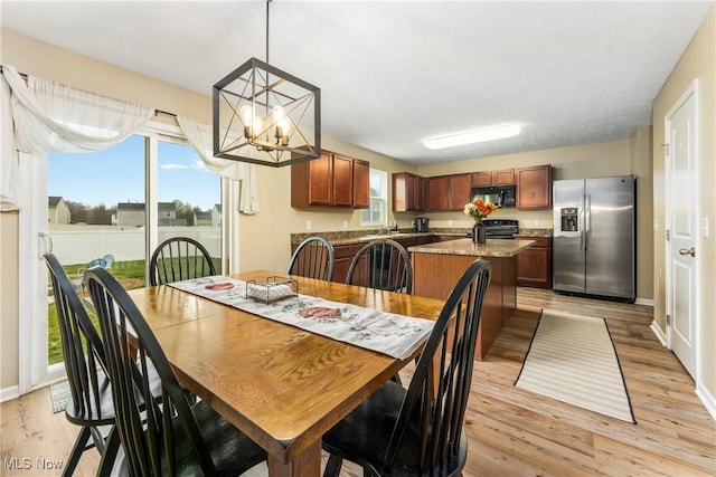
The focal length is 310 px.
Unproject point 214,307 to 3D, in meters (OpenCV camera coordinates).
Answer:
(-0.67, 0.32, 1.45)

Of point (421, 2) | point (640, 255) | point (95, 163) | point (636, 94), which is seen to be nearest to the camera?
point (421, 2)

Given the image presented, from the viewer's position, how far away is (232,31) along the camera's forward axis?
2.09m

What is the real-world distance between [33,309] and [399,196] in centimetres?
500

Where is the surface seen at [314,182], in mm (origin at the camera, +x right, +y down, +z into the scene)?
(-555, -721, 4016)

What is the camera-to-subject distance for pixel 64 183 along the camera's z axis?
2385mm

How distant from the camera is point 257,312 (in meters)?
1.36

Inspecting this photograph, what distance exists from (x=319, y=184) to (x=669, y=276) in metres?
3.63

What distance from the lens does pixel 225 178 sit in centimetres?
328

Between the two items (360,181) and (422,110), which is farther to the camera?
(360,181)

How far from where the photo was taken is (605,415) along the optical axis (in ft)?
6.07

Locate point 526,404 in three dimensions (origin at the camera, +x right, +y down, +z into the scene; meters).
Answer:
(1.06, 1.05, 1.96)

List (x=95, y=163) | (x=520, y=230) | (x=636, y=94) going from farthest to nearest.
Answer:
(x=520, y=230), (x=636, y=94), (x=95, y=163)

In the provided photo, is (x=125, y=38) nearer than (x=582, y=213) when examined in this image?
Yes

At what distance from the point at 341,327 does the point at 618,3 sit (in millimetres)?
2456

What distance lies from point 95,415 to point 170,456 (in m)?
0.60

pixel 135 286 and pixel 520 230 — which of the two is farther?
pixel 520 230

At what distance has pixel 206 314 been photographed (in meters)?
1.35

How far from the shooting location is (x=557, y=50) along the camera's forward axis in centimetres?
232

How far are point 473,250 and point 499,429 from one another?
4.43ft

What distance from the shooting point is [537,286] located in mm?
5133

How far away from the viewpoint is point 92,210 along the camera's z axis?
8.23ft

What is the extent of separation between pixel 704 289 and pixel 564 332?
133cm
